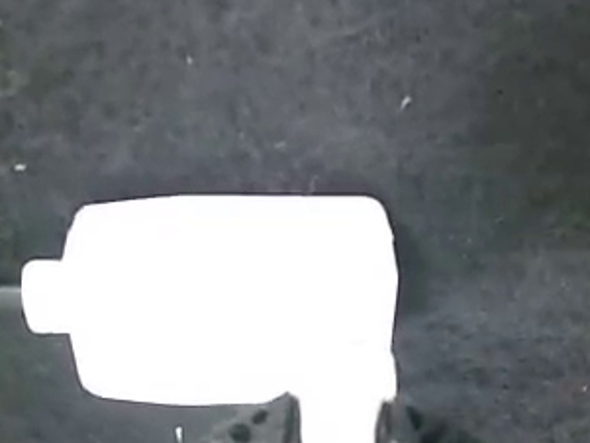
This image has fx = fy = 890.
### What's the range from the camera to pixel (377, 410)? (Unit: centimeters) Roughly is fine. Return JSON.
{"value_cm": 13}

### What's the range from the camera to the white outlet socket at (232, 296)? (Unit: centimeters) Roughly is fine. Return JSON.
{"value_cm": 13}

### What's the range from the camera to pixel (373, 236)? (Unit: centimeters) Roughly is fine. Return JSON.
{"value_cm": 13}

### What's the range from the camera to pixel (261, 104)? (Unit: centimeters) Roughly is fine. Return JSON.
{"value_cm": 13}

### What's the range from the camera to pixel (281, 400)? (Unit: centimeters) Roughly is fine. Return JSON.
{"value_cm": 13}

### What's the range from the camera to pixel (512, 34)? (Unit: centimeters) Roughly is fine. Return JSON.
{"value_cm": 12}

